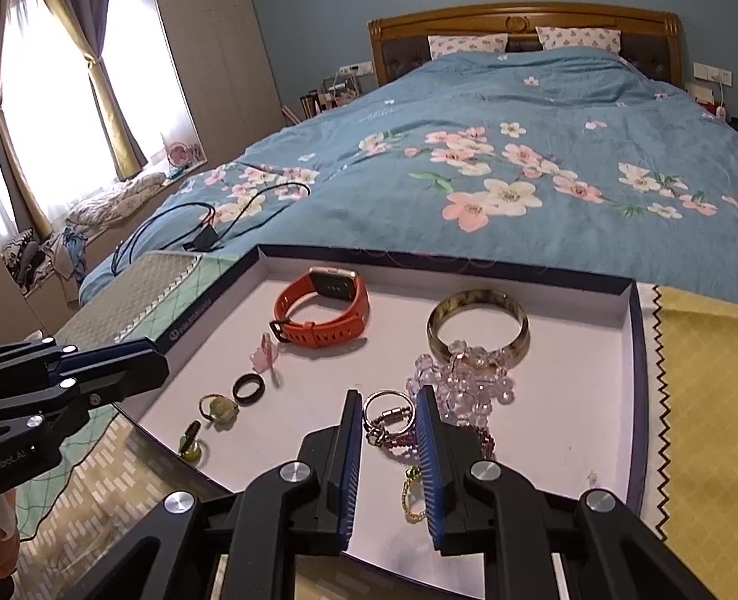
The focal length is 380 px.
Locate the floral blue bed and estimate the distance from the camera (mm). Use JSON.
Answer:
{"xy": [508, 178], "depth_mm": 528}

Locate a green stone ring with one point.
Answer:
(218, 409)

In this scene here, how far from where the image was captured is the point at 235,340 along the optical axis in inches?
10.84

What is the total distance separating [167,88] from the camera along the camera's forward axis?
1964mm

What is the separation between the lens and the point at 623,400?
160mm

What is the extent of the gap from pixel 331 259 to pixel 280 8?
2.84 metres

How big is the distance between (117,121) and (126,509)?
259.5cm

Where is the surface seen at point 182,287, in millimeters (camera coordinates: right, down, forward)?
(-198, -13, 367)

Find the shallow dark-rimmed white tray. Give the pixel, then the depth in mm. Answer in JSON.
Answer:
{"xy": [634, 369], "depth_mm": 155}

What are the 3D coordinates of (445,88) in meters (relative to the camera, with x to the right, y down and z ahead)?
(0.296, -0.852, 1.330)

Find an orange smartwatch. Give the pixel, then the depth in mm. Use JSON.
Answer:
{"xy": [323, 307], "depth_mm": 279}

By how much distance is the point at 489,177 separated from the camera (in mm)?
529

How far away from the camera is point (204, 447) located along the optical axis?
0.20m

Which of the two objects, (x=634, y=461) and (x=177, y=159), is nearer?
(x=634, y=461)

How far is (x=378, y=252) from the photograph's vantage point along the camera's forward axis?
271 millimetres

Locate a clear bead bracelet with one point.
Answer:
[465,381]

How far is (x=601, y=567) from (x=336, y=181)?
633mm

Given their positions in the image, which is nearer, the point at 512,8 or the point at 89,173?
the point at 512,8

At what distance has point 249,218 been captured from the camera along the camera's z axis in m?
0.76

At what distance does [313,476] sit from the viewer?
0.08m

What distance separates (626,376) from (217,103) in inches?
107.41

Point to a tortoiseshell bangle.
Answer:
(477, 320)
